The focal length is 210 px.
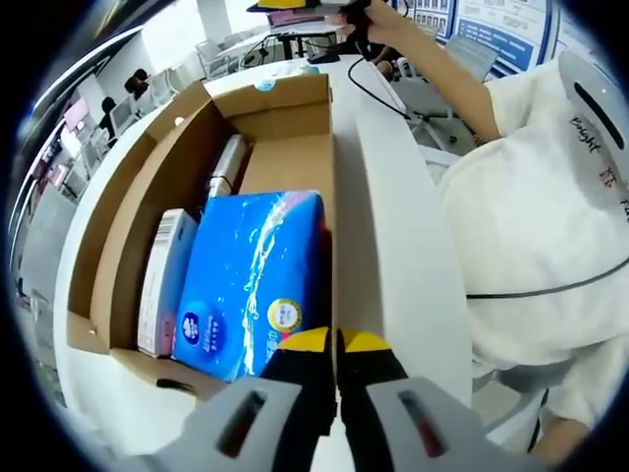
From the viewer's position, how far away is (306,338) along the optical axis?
9.1 centimetres

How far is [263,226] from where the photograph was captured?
0.433 feet

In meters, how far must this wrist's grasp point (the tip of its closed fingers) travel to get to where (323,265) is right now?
0.038

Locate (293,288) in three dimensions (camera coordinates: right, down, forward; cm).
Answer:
(-2.1, 2.9, 11.5)

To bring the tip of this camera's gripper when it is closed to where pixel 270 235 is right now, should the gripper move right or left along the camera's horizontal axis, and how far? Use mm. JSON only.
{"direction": "left", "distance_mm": 36}

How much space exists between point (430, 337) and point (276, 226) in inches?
6.00

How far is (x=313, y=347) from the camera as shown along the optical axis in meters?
0.083

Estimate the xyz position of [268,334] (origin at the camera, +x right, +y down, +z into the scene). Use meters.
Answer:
(-0.034, 0.053, 0.101)

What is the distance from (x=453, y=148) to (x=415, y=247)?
4.838 ft

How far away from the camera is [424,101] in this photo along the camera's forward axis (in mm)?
915

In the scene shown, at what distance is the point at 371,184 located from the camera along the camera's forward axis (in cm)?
22.3

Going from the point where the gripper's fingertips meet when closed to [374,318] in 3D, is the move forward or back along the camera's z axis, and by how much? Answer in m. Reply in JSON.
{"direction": "forward", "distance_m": 0.035}

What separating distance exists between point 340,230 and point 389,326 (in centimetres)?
9.9

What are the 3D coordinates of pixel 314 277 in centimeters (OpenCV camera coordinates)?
(-1.0, 2.5, 12.8)

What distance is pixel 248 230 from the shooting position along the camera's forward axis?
131mm

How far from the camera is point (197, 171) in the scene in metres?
0.187

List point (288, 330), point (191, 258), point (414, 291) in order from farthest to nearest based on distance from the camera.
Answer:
1. point (414, 291)
2. point (191, 258)
3. point (288, 330)

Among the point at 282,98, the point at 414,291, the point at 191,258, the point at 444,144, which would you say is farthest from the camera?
the point at 444,144

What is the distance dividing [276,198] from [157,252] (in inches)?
4.20

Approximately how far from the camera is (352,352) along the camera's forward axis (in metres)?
0.078

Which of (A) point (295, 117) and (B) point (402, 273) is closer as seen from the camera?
(B) point (402, 273)

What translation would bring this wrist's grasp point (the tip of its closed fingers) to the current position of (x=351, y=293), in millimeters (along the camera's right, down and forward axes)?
(20, -4, 47)

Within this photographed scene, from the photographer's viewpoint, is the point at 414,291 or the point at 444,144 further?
the point at 444,144

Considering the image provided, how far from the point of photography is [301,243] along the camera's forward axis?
0.129 metres

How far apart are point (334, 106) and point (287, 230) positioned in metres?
0.291

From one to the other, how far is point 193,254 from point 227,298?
0.050 meters
